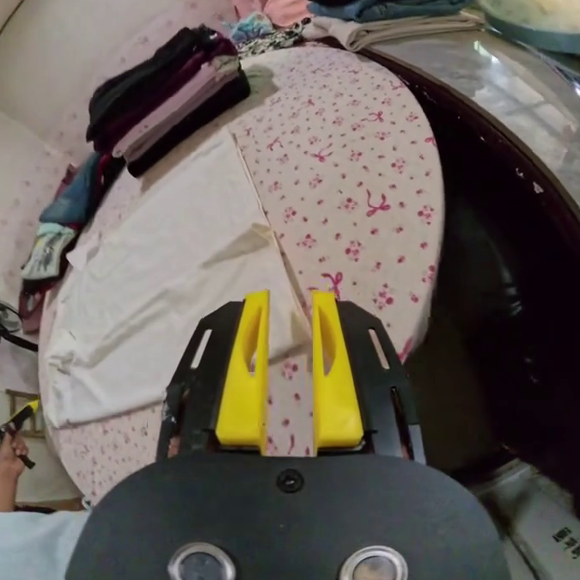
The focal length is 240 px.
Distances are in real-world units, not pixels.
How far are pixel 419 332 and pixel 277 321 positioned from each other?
11.8cm

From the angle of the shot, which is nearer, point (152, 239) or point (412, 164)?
point (412, 164)

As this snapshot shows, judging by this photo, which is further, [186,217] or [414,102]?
[186,217]

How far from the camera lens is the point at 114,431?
0.832ft

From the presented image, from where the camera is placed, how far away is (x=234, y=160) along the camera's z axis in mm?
322

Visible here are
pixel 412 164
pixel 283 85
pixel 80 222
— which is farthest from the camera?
pixel 80 222

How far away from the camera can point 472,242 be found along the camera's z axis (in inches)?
19.73

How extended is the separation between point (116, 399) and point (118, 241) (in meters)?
0.31

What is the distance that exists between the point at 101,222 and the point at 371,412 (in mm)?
731

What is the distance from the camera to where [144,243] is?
0.35 metres

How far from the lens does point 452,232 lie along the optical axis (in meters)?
0.56

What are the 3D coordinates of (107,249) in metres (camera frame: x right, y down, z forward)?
(-0.390, -0.089, 0.426)

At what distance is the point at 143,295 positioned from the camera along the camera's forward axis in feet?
1.00

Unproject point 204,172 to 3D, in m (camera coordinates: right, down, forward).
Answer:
(-0.137, -0.189, 0.346)

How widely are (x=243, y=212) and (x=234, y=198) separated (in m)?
0.03

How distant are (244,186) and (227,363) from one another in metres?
0.26

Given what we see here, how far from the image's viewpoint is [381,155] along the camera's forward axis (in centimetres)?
22.0

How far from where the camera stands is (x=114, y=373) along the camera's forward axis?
285 millimetres

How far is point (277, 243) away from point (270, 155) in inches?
5.61

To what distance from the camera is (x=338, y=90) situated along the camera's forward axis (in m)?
0.29

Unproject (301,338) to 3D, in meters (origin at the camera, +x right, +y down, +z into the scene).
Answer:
(0.009, 0.039, 0.194)

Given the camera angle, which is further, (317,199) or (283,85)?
(283,85)

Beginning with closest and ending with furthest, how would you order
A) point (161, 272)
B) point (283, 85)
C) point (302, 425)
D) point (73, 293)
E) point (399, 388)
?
point (399, 388) → point (302, 425) → point (161, 272) → point (283, 85) → point (73, 293)
